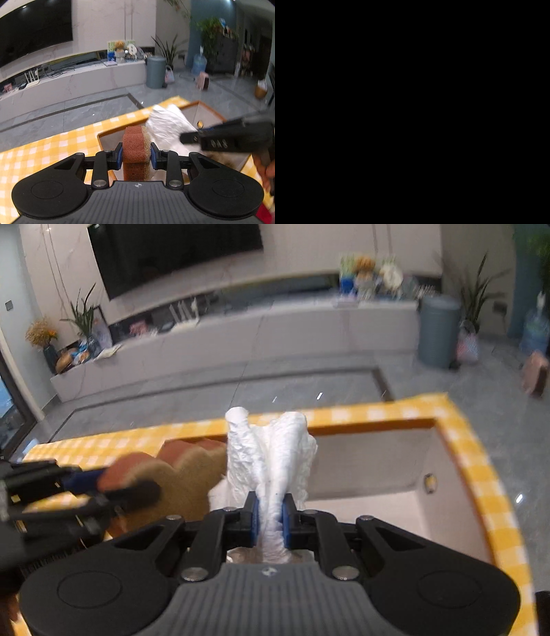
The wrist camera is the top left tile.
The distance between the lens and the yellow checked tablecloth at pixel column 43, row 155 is 30 centimeters.
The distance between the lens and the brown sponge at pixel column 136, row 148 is 13 centimeters.
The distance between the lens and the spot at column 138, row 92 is 156 centimeters.
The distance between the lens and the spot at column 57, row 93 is 130 centimeters.
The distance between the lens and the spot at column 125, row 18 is 136 centimeters.
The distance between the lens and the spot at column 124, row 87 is 166 centimeters.
